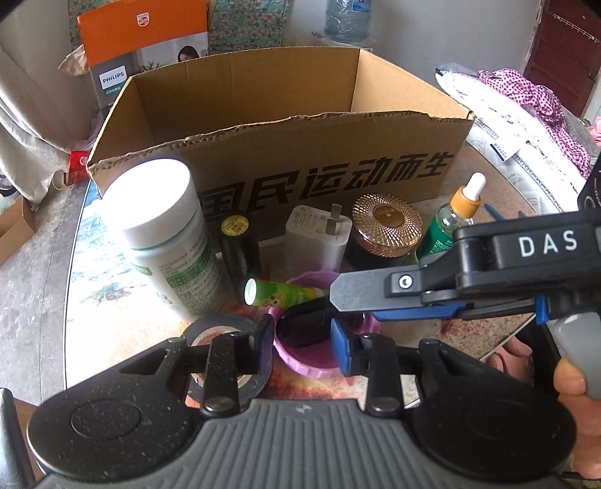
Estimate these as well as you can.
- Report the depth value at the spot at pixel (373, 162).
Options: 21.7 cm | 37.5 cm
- 21.7 cm
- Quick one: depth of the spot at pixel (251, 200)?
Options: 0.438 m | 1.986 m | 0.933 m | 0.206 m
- 0.206 m
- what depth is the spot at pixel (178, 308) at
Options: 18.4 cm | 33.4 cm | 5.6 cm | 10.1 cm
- 18.4 cm
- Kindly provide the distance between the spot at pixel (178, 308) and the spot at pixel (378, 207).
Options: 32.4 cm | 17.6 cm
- 17.6 cm
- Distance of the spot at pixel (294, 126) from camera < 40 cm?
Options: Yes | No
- Yes
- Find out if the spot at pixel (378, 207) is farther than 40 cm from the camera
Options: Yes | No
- No
